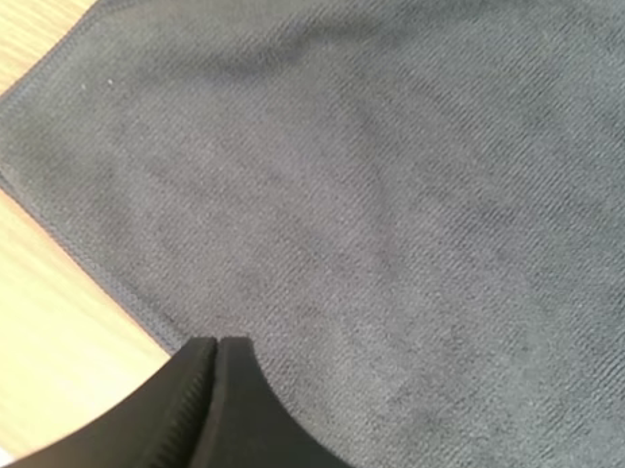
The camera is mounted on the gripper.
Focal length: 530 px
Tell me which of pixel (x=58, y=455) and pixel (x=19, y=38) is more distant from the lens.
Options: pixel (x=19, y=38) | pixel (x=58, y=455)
pixel (x=19, y=38)
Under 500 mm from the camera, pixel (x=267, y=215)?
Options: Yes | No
Yes
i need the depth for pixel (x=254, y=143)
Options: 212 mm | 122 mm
212 mm
